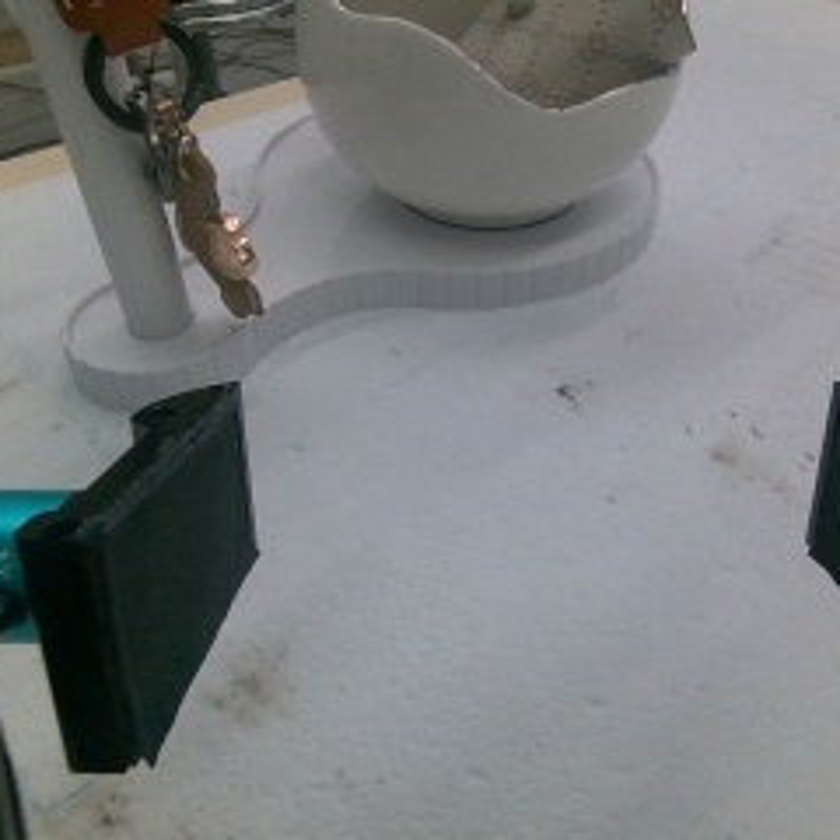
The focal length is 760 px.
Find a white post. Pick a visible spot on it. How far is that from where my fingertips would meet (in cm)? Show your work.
Where the fingertips would meet: pixel (530, 470), depth ≈ 11.4 cm
White post: pixel (106, 148), depth ≈ 19.7 cm
Forward = object depth − fingertip depth = 19.7 − 11.4 = 8.3 cm
Right of the fingertips ≈ -10.3 cm
Down from the fingertips ≈ -7.8 cm
Distance = √(forward² + right² + down²) = √(8.3² + (-10.3)² + (-7.8)²) = 15.4 cm
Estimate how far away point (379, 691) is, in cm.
16.7
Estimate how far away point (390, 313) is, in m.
0.268
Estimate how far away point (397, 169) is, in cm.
25.4
